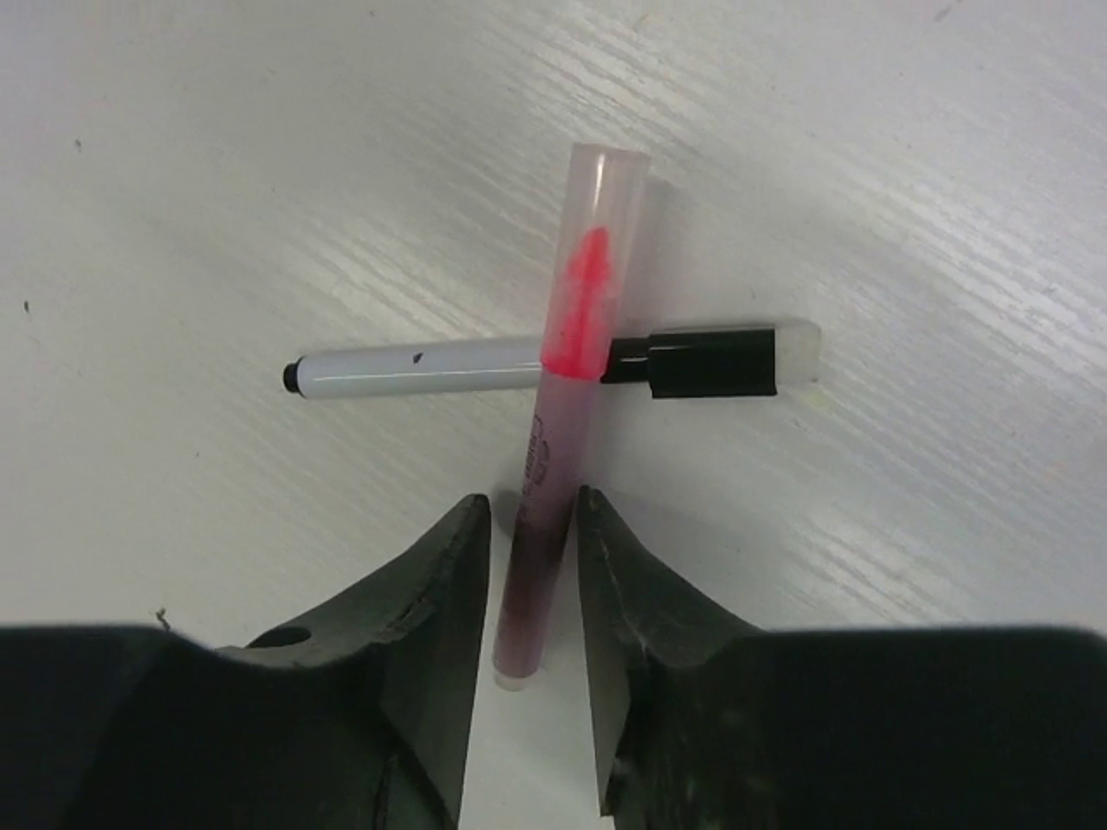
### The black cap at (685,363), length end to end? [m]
0.03 m

